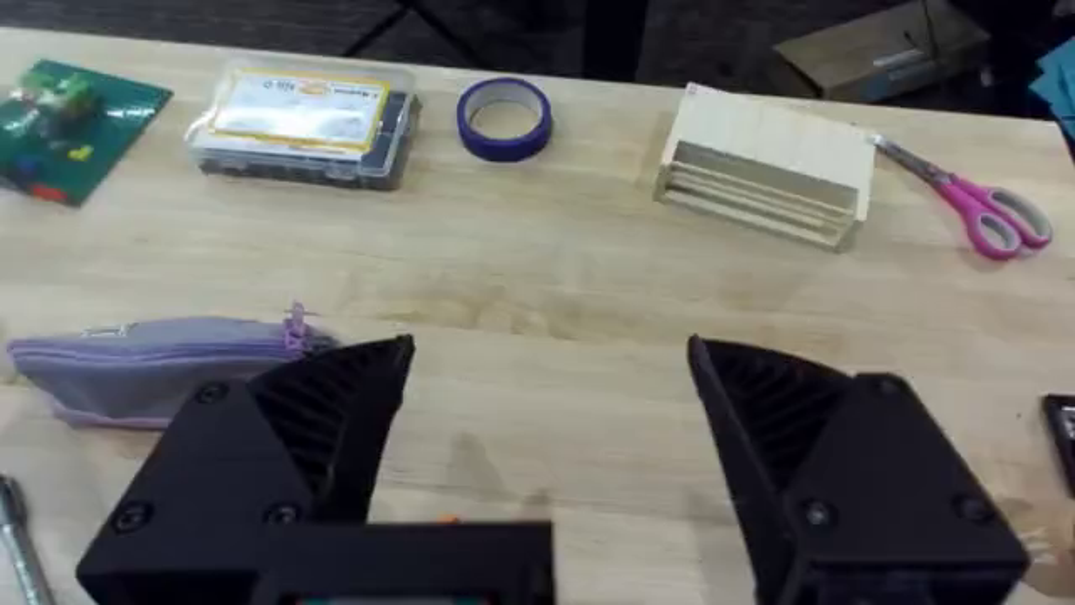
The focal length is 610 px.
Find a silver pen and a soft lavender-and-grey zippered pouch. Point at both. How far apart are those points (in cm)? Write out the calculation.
Silver pen: at (12, 506), depth: about 44.8 cm
Soft lavender-and-grey zippered pouch: at (121, 372), depth: about 41.8 cm
Offset in the image plane: about 14.3 cm
Depth offset = 44.8 - 41.8 = 3.0 cm
Distance = sqrt(offset in the image plane^2 + depth offset^2) = sqrt(14.3^2 + 3.0^2) = 14.6 cm
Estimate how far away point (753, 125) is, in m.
0.583
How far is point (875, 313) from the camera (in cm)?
55.1
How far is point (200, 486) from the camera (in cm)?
11.4
